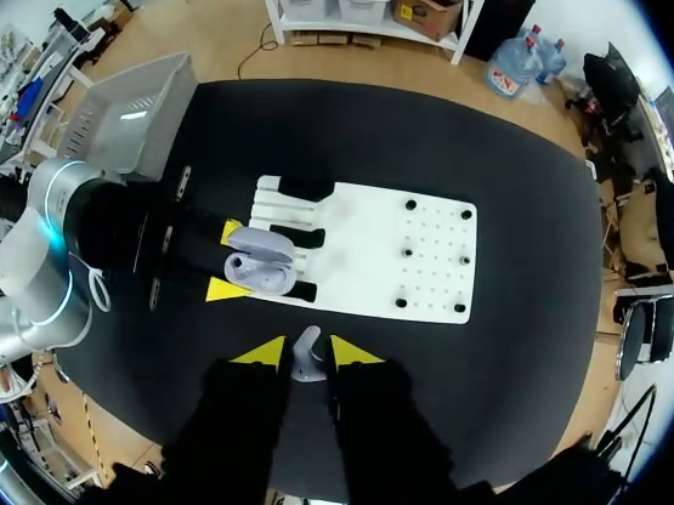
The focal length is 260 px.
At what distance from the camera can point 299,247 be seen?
0.297 meters

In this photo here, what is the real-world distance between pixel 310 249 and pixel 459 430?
0.345 metres

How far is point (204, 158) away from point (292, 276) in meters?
0.279

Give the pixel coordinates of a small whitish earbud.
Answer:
(309,355)

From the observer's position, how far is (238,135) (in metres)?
0.337

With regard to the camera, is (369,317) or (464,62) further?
(464,62)

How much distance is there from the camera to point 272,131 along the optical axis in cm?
33.6

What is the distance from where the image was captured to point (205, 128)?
1.118 ft

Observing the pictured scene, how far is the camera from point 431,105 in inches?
13.34

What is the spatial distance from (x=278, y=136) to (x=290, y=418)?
394 mm

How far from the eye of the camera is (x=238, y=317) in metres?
0.304

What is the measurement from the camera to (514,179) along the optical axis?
0.323 m

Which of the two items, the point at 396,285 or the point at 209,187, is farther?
the point at 209,187

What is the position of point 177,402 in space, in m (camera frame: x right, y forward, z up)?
(-0.238, 0.288, -0.235)

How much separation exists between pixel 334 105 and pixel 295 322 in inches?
12.32

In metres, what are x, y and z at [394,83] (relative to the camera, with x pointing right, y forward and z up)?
(0.338, 1.184, 0.939)

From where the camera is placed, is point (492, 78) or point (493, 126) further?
point (492, 78)

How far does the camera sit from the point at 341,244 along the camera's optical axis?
0.307 metres
